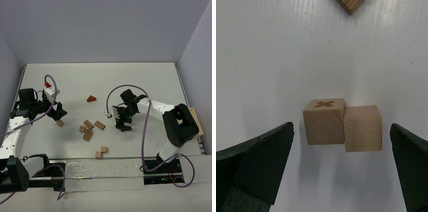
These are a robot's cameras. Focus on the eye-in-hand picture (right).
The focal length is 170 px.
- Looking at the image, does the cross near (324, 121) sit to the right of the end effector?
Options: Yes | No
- No
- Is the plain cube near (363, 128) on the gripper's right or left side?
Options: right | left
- right
